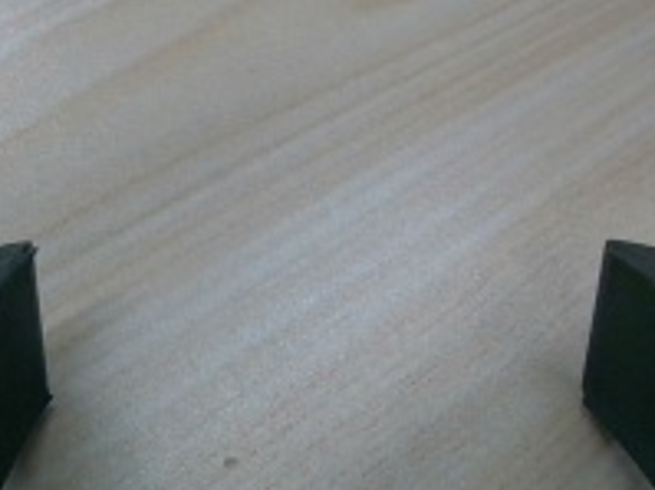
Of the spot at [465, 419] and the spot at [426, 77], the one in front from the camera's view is the spot at [465, 419].
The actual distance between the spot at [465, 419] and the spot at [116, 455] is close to 51 mm.
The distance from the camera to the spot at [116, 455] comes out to 99 mm.
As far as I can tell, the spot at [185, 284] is 113 mm from the camera.
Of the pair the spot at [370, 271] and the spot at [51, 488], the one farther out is the spot at [370, 271].
